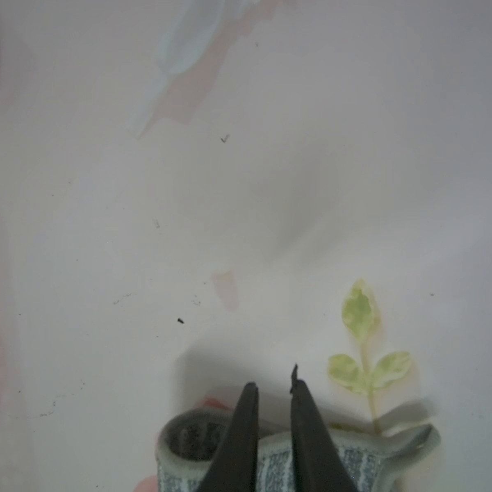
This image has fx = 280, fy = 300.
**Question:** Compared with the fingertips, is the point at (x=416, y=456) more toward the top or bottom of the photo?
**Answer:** The point at (x=416, y=456) is closer to the bottom edge than the fingertips.

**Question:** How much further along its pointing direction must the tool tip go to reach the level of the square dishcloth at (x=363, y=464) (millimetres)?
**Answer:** 14 mm along the approach axis.

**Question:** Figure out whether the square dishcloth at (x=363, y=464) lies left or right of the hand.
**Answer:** Pretty sure it's right.

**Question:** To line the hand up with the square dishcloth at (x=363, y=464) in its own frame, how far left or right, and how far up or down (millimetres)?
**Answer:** Move 45 mm to the right and 65 mm down.

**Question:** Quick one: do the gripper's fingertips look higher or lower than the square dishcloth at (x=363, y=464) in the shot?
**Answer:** The gripper's fingertips are higher in the shot.

